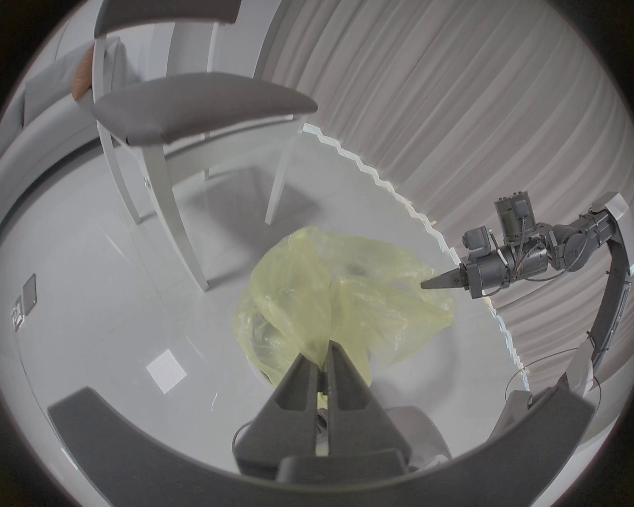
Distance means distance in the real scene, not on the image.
The distance separating the point at <179, 201> and the point at <220, 315> is roughly 466 mm.
When the point at <401, 216> and the point at <217, 350> are compared by distance to the camera, the closer is the point at <217, 350>.
Of the point at <246, 210> and the point at <435, 197>, the more distant from the viewpoint is the point at <435, 197>.
Along the optical axis, the point at <179, 201> lies beyond the point at <220, 315> by 109 mm.
The point at <402, 119> is at a depth of 930 mm.
The distance of the point at <401, 216> from the point at <217, 350> is about 1237 mm.
